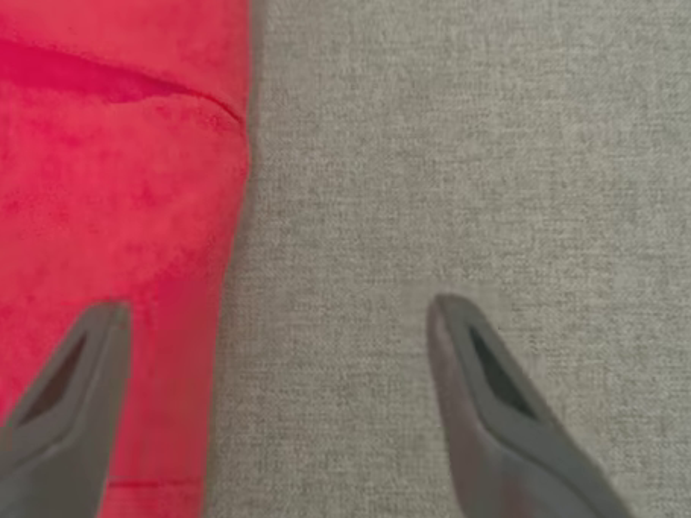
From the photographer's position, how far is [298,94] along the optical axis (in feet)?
0.641

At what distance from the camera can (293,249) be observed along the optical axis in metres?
0.183

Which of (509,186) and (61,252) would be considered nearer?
(61,252)

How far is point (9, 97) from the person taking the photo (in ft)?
0.521

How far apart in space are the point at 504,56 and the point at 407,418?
95 mm

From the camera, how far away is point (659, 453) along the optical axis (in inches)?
6.55

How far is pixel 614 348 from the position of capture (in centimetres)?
17.2

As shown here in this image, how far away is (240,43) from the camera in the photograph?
17.5 cm

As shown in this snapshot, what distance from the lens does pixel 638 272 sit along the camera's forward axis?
0.580 feet

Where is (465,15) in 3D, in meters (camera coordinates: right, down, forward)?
(0.031, -0.064, 0.199)

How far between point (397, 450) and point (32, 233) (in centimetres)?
9.3

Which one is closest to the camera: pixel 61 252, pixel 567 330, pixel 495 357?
pixel 495 357

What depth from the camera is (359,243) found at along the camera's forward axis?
7.18 inches

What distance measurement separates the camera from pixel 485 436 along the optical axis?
85 mm

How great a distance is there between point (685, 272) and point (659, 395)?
1.17 inches

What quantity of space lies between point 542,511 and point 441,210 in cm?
11.5

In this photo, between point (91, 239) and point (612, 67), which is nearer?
point (91, 239)

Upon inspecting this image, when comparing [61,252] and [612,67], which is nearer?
[61,252]

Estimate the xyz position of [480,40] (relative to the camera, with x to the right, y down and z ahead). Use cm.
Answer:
(3.5, -5.7, 19.7)

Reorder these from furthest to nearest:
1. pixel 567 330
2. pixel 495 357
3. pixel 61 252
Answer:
pixel 567 330
pixel 61 252
pixel 495 357

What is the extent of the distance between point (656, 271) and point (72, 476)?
143 mm

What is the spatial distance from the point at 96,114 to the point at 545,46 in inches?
4.46

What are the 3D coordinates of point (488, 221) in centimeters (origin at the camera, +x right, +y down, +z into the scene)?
(3.4, -0.9, 18.2)
